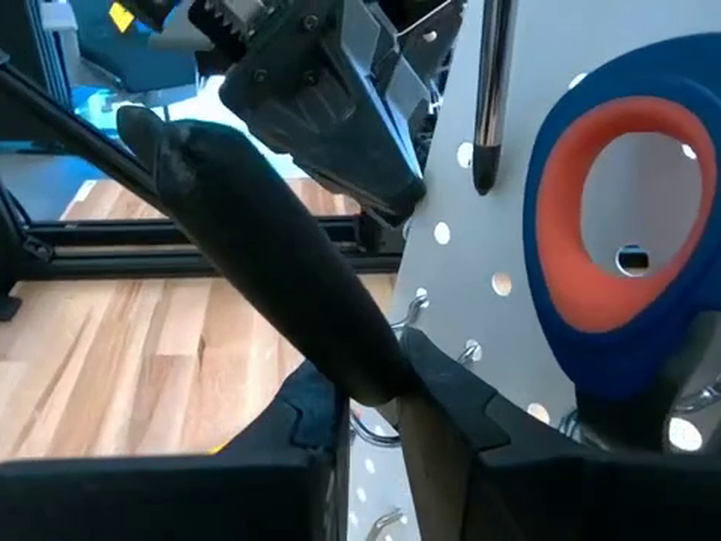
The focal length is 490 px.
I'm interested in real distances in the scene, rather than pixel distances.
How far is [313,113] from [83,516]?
0.463 feet

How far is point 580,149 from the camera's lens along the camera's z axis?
0.326 ft

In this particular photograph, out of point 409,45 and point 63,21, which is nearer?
point 409,45

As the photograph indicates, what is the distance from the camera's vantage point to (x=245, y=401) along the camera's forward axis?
35.2cm

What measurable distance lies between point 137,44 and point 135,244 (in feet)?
5.40

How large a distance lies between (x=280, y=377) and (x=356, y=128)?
0.865 feet

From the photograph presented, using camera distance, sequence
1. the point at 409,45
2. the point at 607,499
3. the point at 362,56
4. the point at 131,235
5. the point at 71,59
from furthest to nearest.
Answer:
the point at 71,59, the point at 131,235, the point at 409,45, the point at 362,56, the point at 607,499

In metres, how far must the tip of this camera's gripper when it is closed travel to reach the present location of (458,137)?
0.07

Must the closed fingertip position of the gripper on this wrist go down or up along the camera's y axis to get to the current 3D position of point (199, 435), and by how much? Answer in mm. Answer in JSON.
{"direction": "down", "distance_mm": 96}

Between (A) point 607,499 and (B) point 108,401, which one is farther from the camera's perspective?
(B) point 108,401

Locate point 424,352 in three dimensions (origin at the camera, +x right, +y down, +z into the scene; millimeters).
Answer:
(12, 16, 94)

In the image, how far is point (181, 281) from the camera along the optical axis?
0.44m

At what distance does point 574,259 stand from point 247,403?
29.7 cm

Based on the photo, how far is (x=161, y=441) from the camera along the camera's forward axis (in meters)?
0.32

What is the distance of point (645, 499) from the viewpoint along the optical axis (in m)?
0.04

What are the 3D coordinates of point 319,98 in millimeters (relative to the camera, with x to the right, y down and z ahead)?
(-14, -56, 158)

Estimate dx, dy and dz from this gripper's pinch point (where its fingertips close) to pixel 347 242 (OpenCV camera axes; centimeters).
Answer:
(-1.6, -4.6, 37.1)

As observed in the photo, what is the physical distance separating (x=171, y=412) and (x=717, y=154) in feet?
1.14

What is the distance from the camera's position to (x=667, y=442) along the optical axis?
0.10 meters

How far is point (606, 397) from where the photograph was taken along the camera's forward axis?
102 mm

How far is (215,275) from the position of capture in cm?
45.2

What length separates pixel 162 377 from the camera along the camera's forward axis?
1.192 feet

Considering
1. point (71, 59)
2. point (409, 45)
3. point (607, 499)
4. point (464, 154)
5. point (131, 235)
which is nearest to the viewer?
point (607, 499)

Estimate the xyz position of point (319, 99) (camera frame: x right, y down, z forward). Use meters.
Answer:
(-0.014, -0.056, 0.158)

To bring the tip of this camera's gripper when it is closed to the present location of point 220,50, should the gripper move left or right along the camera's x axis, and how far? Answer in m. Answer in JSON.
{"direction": "left", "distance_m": 0.053}

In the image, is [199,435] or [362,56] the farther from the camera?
[199,435]

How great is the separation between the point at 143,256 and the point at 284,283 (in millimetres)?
431
